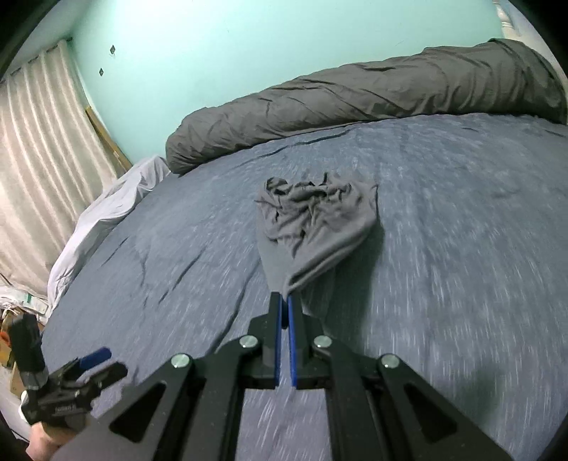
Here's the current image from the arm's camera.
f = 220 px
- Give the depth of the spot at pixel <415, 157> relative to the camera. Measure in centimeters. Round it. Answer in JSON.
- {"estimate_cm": 34}
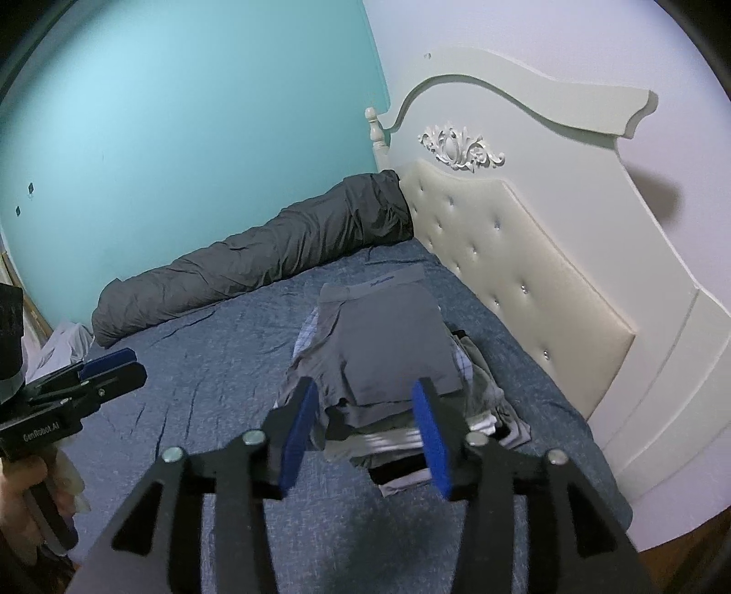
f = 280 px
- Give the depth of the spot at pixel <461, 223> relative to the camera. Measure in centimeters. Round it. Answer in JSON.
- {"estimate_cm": 63}
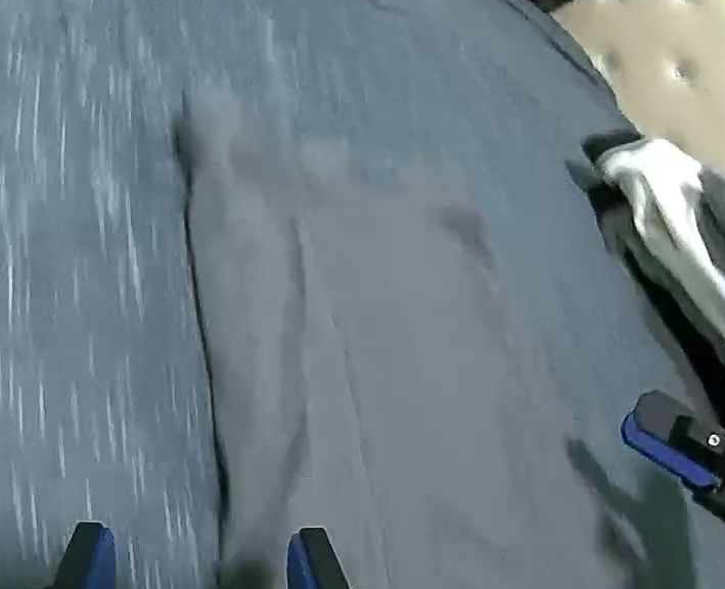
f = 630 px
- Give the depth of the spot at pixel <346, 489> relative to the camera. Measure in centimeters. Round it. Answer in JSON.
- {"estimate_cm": 18}
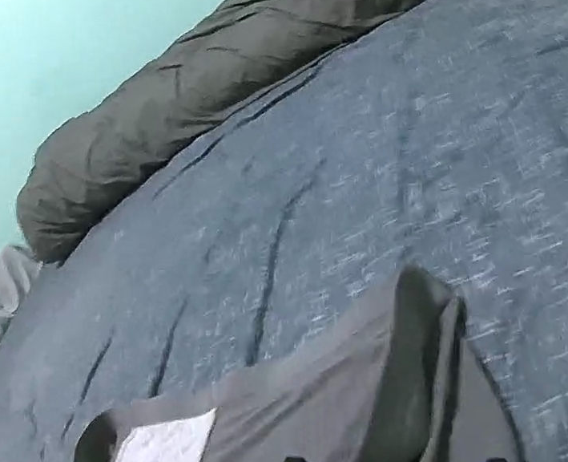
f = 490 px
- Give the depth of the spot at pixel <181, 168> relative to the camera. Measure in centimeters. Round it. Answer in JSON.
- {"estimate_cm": 83}
